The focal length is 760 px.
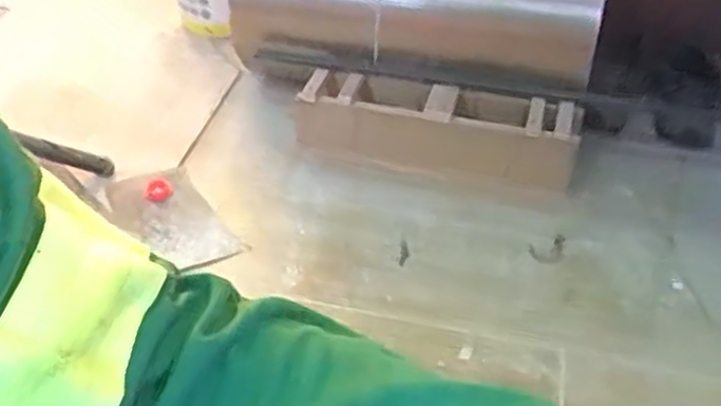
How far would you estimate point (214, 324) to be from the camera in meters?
0.251

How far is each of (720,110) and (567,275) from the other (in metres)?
0.297

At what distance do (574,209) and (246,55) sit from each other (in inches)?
23.99

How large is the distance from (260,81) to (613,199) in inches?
24.71

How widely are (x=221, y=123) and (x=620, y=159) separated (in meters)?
0.675

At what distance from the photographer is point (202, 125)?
1.371 metres

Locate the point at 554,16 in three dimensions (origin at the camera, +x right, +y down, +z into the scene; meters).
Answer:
(0.278, -0.266, 1.080)

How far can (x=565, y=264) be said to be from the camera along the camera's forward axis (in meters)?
1.067

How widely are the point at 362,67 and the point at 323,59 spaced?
2.62 inches

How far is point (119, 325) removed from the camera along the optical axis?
0.229 metres

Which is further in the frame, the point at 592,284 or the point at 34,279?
the point at 592,284

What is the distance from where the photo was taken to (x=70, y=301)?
210 mm

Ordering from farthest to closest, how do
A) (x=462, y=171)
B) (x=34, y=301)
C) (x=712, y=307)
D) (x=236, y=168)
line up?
(x=236, y=168)
(x=462, y=171)
(x=712, y=307)
(x=34, y=301)

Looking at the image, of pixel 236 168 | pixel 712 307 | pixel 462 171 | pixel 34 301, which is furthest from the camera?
pixel 236 168

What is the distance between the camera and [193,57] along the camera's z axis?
147.5 centimetres

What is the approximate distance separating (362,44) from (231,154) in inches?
11.81

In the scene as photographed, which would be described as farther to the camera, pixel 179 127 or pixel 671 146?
pixel 179 127

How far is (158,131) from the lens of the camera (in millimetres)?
1428

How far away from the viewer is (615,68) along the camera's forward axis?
1.057 meters

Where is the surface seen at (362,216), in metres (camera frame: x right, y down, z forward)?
(0.003, 0.021, 1.178)

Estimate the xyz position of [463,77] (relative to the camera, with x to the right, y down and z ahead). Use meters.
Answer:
(0.156, -0.188, 1.137)

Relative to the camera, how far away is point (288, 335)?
0.861 feet

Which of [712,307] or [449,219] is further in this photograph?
[449,219]
